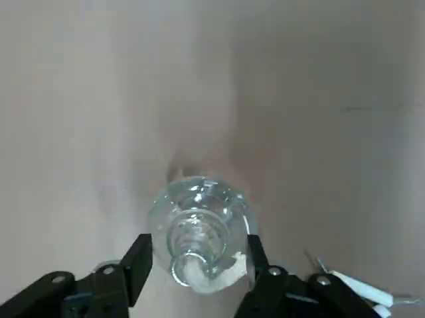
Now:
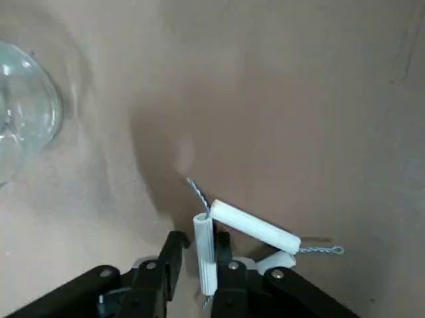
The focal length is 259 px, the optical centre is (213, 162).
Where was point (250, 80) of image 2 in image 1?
[351, 197]
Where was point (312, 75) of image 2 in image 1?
[387, 193]
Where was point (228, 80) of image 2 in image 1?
[339, 197]
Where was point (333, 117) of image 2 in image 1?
[401, 215]
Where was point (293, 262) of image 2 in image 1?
[388, 312]
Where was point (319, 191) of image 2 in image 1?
[397, 260]
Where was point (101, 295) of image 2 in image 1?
on the gripper
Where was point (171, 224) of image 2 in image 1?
hidden
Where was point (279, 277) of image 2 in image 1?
on the gripper
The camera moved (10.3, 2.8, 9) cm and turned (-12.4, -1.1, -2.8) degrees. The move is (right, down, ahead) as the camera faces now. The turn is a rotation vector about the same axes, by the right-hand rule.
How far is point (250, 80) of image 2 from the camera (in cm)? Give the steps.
Match in image 1: (351, 197)
Lens distortion: small
Without the rotation = (351, 197) rotated by (12.4, 1.1, 2.8) degrees = (356, 148)
Disparity in x = 356 − 250 = 106 px
Pixels from centre = 356 − 213 = 143 px
Depth = (focal length × move right − pixels from centre × move ahead) / disparity = (259 × 10.3 − 143 × 9) / 106 = (2667.7 − 1287) / 106 = 1380.7 / 106 = 13.0 cm
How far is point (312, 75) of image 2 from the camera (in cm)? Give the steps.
Match in image 1: (387, 193)
Lens distortion: small
Without the rotation = (387, 193) rotated by (12.4, 1.1, 2.8) degrees = (393, 145)
Disparity in x = 393 − 312 = 81 px
Pixels from centre = 393 − 213 = 180 px
Depth = (focal length × move right − pixels from centre × move ahead) / disparity = (259 × 10.3 − 180 × 9) / 81 = (2667.7 − 1620) / 81 = 1047.7 / 81 = 12.9 cm
